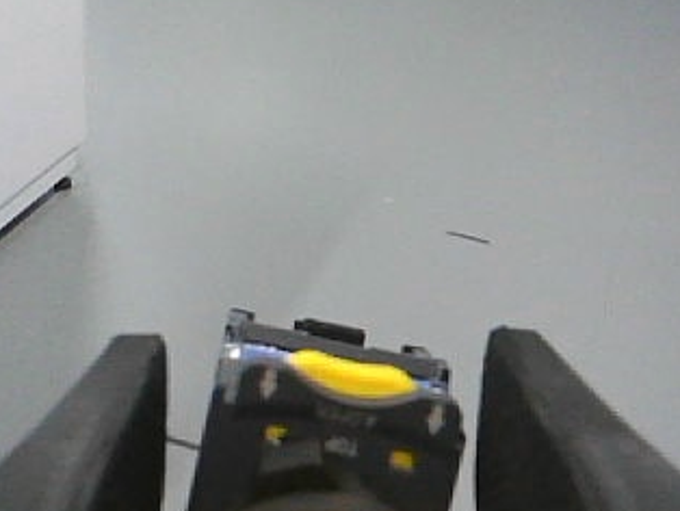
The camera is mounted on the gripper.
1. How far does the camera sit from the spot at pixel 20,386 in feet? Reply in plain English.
Around 5.5 feet.
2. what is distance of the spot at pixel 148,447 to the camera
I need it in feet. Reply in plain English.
It's roughly 0.4 feet from the lens.
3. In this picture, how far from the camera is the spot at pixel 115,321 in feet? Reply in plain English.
Estimated at 6.0 feet.
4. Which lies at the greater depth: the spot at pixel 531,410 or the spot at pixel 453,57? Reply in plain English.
Probably the spot at pixel 453,57.
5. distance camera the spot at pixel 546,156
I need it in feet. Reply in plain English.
It's about 8.0 feet away.
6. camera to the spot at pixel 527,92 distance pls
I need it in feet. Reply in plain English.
Roughly 9.0 feet from the viewpoint.
